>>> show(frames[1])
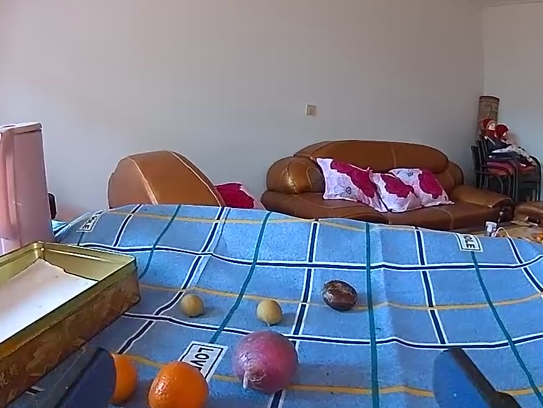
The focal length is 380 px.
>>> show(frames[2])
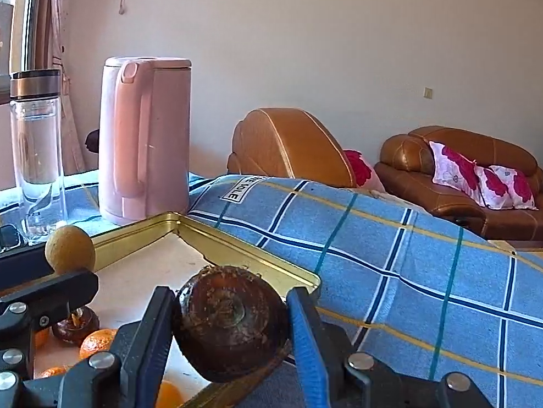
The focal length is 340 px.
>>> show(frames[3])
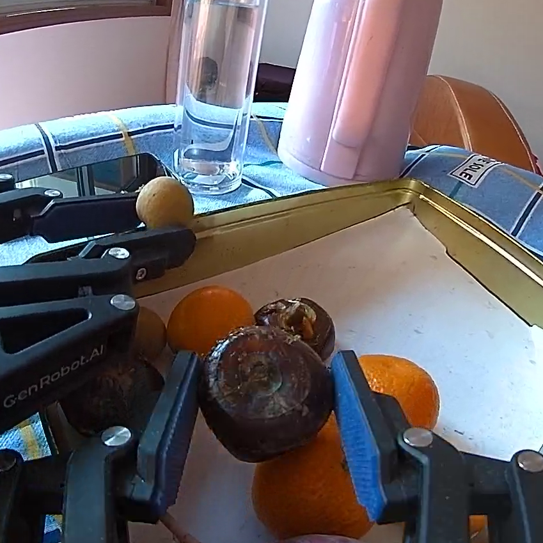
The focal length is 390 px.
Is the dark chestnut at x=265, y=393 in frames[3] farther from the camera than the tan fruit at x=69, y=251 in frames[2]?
No
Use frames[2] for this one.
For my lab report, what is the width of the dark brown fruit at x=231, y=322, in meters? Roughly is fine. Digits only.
0.04
